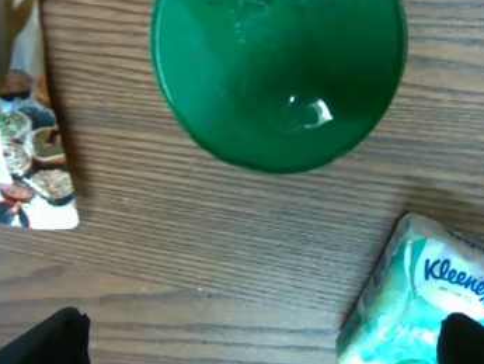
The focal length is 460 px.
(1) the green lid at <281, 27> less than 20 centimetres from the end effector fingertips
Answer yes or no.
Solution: Yes.
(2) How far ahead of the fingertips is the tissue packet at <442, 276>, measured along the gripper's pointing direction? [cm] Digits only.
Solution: 6.8
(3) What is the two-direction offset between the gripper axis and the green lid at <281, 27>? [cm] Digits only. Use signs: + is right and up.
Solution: [0.1, 5.7]
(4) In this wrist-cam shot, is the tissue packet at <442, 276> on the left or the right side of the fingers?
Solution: right
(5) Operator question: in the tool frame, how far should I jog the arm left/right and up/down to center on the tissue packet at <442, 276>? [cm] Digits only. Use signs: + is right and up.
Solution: [6.3, -3.7]
